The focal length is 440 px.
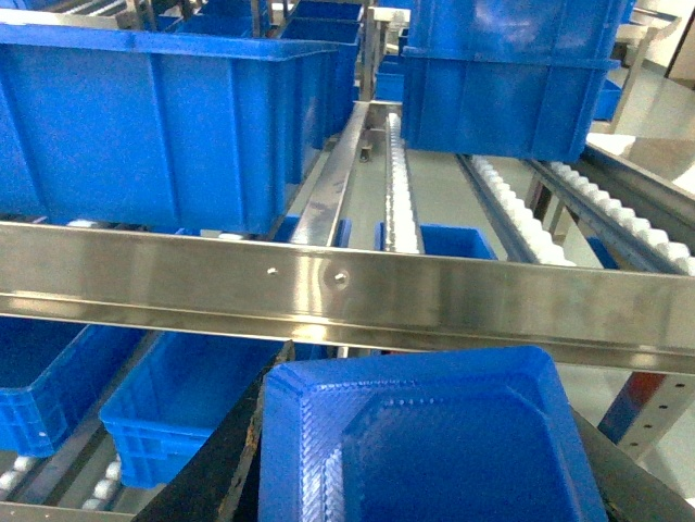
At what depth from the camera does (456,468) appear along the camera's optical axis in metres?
0.059

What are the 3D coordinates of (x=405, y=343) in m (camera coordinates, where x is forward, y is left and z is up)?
(0.397, -0.044, -0.064)

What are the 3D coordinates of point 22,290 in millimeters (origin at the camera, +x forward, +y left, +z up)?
(390, 299, -17)

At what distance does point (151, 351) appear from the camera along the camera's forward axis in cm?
80.9

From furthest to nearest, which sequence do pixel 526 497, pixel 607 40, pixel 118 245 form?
pixel 607 40 > pixel 118 245 > pixel 526 497

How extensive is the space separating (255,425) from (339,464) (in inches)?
0.75

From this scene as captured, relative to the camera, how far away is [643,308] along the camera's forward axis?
0.365m

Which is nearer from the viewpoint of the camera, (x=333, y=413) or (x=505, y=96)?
(x=333, y=413)

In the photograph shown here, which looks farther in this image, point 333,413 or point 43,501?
point 43,501

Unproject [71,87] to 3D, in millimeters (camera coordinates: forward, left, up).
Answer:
(362, 237, 153)

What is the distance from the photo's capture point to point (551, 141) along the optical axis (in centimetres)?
76.9

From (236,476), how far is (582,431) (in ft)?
0.172

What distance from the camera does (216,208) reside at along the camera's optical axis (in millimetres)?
408

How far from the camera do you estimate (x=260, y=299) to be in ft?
1.252

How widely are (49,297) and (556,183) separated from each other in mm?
734

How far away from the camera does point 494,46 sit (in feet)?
2.316

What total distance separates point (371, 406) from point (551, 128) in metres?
0.816

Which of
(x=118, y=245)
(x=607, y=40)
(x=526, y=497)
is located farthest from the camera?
(x=607, y=40)

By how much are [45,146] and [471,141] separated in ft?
2.090

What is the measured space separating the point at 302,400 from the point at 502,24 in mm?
786

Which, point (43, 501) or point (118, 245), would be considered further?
point (43, 501)

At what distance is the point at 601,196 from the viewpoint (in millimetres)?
630

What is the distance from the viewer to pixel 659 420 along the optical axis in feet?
2.092
